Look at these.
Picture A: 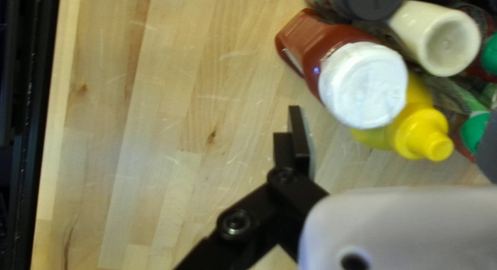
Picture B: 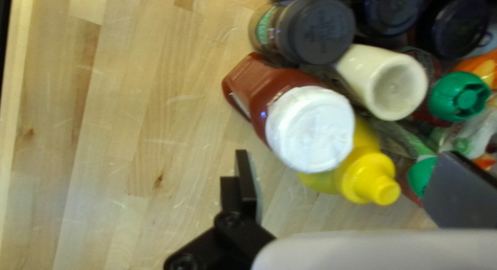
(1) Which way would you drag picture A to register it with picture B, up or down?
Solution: down
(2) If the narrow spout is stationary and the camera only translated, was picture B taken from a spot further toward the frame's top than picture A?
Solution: yes
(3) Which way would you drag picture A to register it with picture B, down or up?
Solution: down
